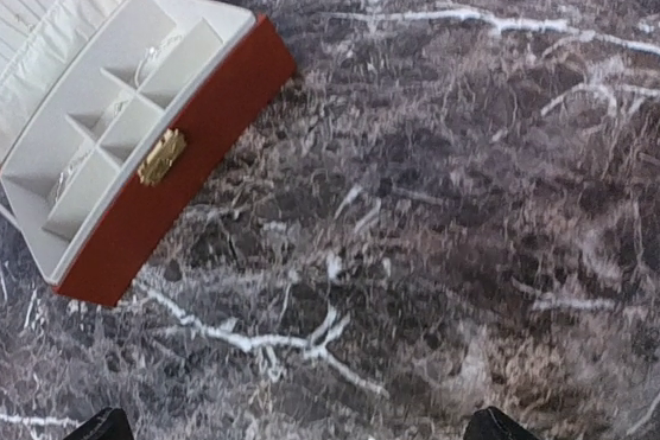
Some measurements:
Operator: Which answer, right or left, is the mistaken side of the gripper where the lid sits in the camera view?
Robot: Right.
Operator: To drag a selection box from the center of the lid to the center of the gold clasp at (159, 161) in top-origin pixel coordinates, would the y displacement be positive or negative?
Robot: Positive.
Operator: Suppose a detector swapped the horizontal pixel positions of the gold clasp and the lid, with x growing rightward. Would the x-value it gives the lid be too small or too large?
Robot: Too large.
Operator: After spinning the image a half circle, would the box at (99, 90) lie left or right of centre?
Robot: Right.
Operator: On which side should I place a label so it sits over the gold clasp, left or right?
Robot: Left.
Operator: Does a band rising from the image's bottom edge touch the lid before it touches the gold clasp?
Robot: No.
